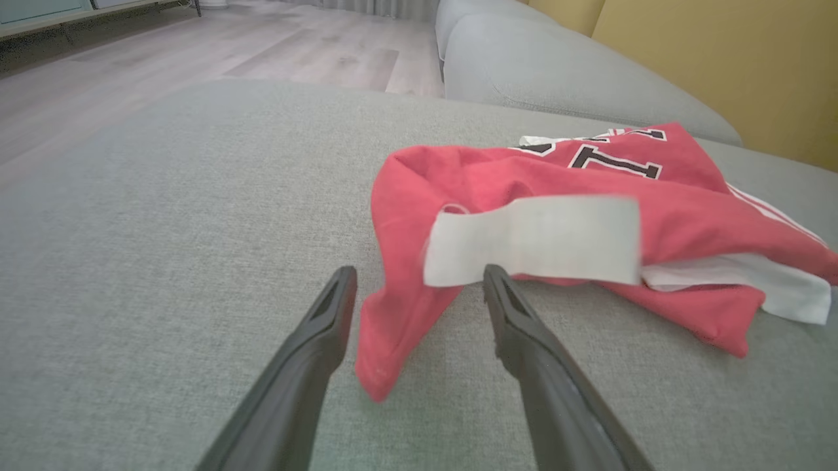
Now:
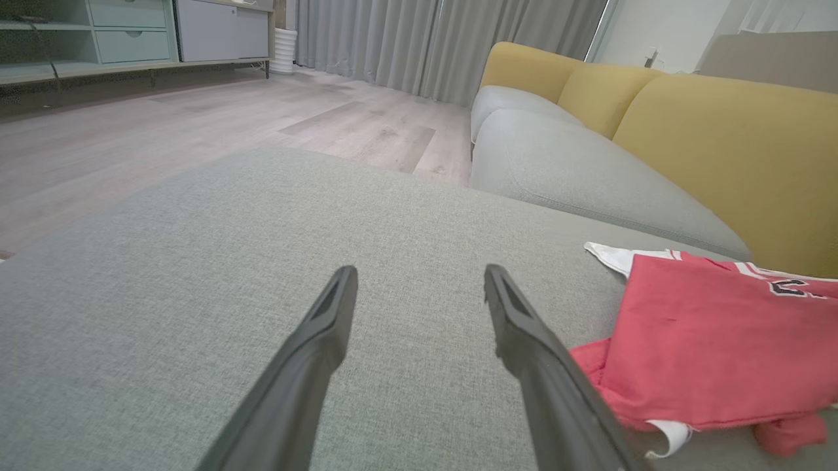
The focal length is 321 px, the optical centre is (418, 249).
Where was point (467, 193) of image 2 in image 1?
[446, 103]
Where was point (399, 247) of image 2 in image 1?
[378, 168]
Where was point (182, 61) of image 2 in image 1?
[96, 8]
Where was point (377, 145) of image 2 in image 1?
[337, 76]
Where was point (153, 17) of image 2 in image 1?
out of view
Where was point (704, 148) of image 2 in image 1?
[690, 33]
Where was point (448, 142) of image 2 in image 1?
[415, 63]
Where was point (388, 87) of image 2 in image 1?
[339, 8]
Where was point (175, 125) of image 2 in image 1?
[106, 85]
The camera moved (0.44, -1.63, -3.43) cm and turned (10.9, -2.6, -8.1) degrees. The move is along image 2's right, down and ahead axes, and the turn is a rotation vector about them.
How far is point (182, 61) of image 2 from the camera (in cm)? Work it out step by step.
In image 1: (96, 8)
Lens distortion: too large to triangulate
Depth by eye ≈ 176.9 cm
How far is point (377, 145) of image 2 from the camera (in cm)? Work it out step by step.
In image 1: (337, 76)
Lens distortion: small
Corrected for the turn = (337, 76) rotated by (-10.9, 2.6, 8.1) degrees = (377, 142)
Shift in y = 142 − 145 = -3 px, too small to triangulate
Depth by eye ≈ 174.4 cm
